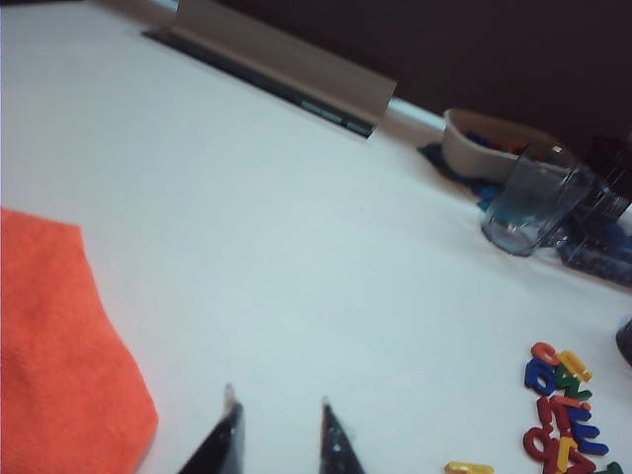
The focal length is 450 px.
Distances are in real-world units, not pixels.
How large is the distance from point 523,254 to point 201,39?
399mm

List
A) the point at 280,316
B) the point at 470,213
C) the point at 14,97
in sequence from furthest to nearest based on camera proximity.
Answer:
the point at 470,213, the point at 14,97, the point at 280,316

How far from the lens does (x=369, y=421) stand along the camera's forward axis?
0.253 meters

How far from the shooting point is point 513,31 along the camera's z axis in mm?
560

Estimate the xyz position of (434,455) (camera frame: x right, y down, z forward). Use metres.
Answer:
(0.062, 0.122, 0.251)

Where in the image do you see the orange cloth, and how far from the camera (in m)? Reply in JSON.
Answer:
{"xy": [54, 347], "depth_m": 0.208}

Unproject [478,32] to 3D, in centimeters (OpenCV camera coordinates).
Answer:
(19.7, -25.6, 56.7)

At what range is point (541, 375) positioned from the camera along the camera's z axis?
0.308 meters

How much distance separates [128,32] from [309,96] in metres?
0.188

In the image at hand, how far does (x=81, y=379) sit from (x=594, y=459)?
29.4cm

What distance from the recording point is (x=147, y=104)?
0.381 m

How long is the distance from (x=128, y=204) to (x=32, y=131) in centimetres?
9.5

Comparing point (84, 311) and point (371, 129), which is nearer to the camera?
point (84, 311)

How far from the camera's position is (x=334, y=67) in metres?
0.518

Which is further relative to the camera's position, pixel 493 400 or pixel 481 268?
pixel 481 268

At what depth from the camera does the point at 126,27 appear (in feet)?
1.486

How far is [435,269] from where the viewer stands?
1.153ft

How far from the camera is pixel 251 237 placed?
317mm
